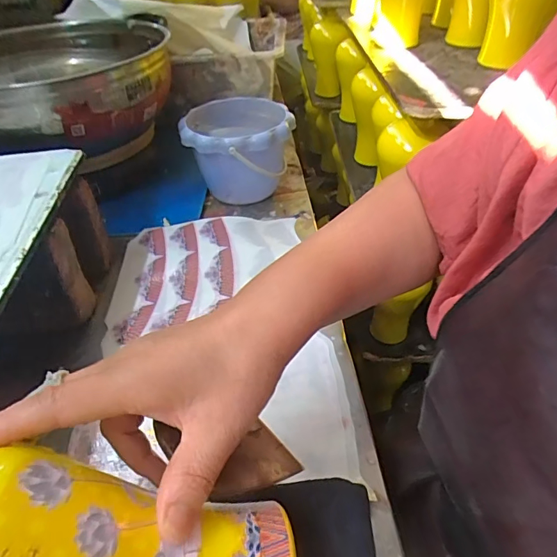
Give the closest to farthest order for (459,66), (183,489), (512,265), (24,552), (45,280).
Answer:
(24,552), (183,489), (512,265), (45,280), (459,66)

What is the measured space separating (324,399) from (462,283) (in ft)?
0.518

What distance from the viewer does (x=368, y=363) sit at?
883mm

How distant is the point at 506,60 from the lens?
0.629m

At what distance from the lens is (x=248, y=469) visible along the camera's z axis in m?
0.241

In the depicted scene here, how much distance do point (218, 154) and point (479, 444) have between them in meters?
0.481

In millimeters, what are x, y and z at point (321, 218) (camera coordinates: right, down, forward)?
(124, -174, 1301)

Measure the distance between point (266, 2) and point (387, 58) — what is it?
70.08 inches

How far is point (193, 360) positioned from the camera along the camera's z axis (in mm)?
227

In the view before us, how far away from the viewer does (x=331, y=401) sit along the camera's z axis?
0.399 m

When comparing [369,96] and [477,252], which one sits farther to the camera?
[369,96]

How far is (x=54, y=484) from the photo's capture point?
7.62 inches

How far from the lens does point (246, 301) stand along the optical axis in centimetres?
26.5

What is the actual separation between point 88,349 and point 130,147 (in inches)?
12.96

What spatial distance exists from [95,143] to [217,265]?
238mm

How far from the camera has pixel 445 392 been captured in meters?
0.248

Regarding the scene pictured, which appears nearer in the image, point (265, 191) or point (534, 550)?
point (534, 550)

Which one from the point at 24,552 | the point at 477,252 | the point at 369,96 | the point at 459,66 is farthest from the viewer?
the point at 369,96

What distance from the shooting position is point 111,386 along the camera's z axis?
212mm

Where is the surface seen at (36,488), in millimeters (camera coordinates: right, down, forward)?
(-101, 88, 187)

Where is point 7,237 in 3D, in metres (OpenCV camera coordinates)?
(-0.234, -0.036, 0.386)

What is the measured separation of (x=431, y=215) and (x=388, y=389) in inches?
25.53

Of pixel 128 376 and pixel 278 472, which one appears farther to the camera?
pixel 278 472
